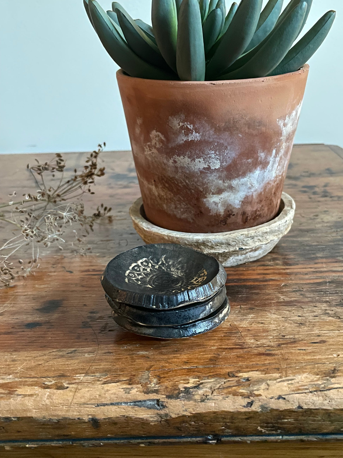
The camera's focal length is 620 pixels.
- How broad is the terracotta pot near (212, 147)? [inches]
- approximately 5.2 in
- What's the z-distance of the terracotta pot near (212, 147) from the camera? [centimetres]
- approximately 48.7 cm
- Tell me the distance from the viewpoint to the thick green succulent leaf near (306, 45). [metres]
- approximately 0.480 m
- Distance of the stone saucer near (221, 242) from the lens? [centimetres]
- approximately 51.3 cm
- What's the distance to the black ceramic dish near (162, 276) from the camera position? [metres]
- approximately 0.467 m
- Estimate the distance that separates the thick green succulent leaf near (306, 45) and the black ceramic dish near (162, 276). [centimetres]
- approximately 21.0 cm
